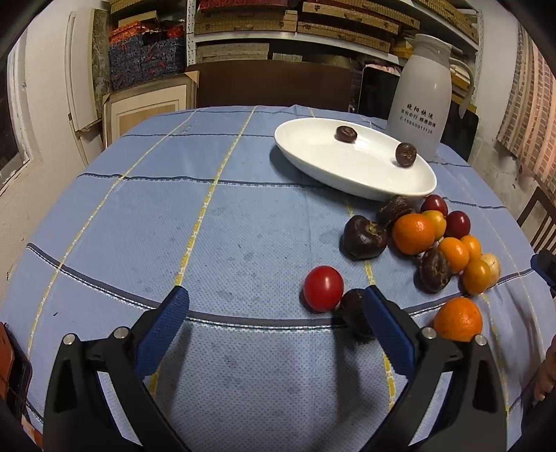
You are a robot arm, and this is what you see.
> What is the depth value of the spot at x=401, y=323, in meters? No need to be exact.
0.07
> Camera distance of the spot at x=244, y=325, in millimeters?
135
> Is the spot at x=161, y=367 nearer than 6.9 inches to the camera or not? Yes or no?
yes
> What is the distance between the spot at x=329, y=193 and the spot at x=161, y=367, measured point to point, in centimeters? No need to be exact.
24
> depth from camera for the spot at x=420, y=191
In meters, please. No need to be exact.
0.24
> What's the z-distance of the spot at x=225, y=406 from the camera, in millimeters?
93
